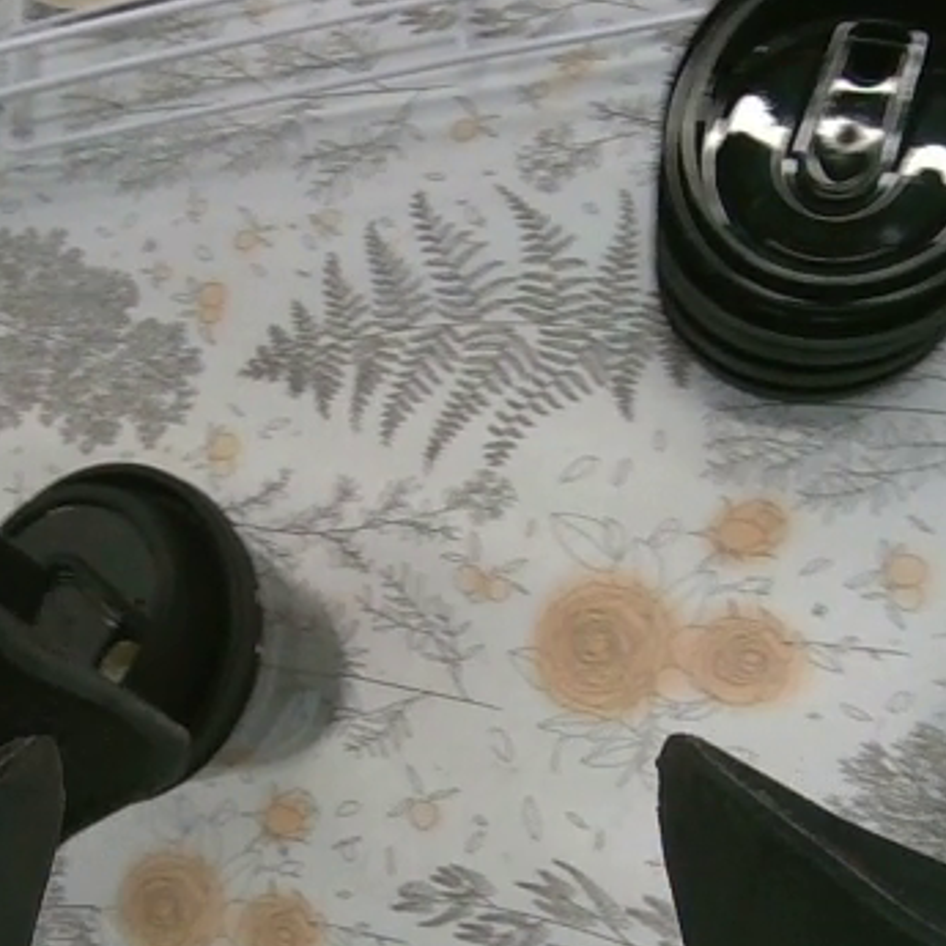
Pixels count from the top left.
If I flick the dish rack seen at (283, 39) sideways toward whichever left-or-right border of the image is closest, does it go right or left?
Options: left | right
left
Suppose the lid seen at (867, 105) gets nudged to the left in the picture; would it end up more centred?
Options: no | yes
yes
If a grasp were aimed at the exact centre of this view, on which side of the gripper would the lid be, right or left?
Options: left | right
right
